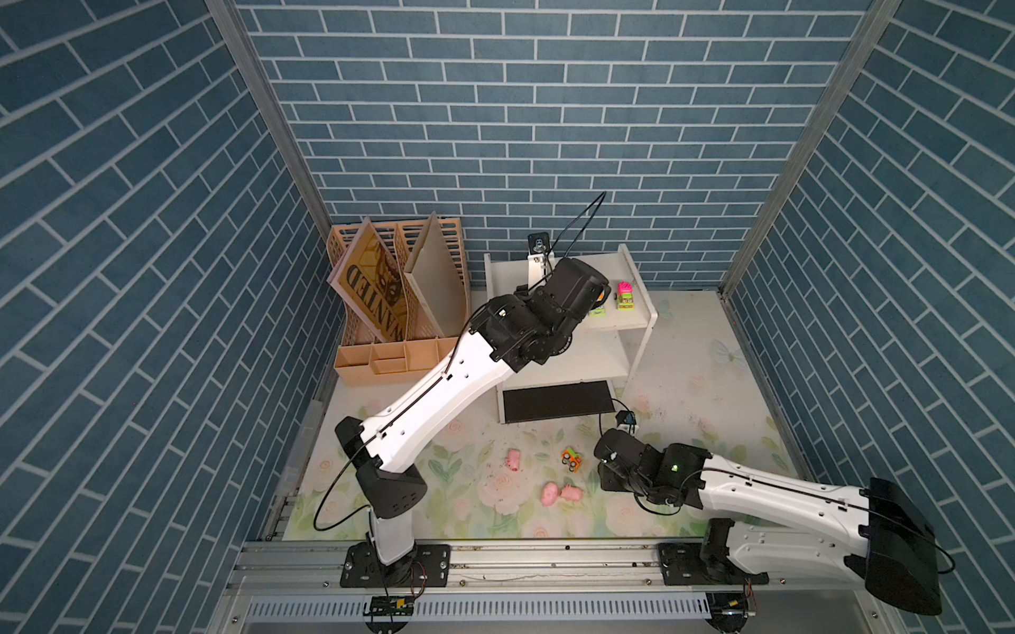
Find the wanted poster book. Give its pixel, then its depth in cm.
(368, 274), 94.5 cm
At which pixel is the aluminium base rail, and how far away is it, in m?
(258, 570), 0.761 m
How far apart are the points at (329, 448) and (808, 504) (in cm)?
92.0
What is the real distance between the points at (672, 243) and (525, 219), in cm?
43.9
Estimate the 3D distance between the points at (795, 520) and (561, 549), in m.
0.46
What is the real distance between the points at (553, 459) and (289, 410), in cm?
63.5
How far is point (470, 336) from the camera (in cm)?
45.6
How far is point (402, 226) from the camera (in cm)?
102.1
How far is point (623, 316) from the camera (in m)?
0.71
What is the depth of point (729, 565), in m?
0.64
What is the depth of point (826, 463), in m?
0.87
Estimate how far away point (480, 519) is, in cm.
81.2
